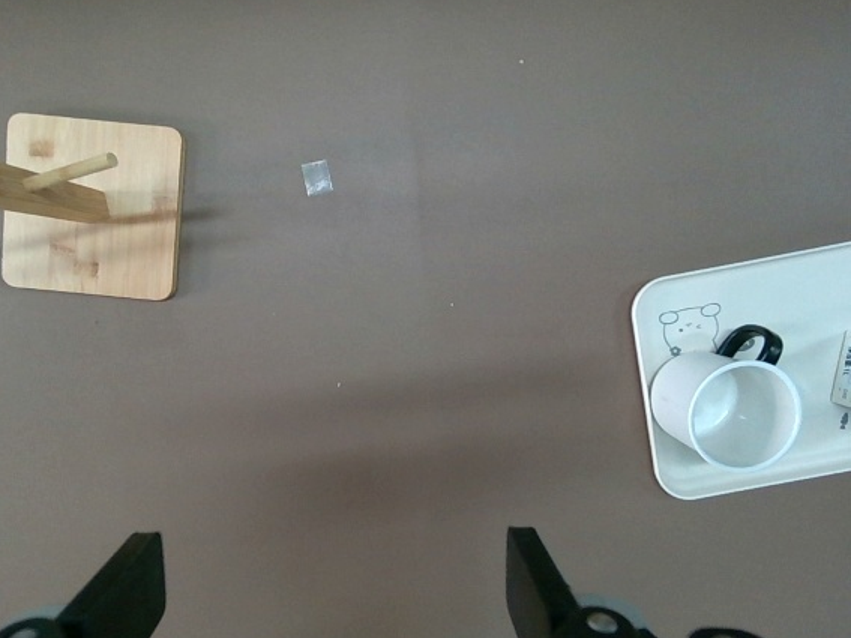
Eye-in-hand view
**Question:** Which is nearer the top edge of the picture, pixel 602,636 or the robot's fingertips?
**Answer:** the robot's fingertips

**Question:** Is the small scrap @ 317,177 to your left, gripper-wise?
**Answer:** yes

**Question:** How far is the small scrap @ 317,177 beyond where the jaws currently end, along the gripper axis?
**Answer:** 391 mm

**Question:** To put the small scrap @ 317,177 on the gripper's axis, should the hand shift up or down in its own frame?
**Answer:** up

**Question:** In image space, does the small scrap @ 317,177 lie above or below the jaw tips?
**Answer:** above

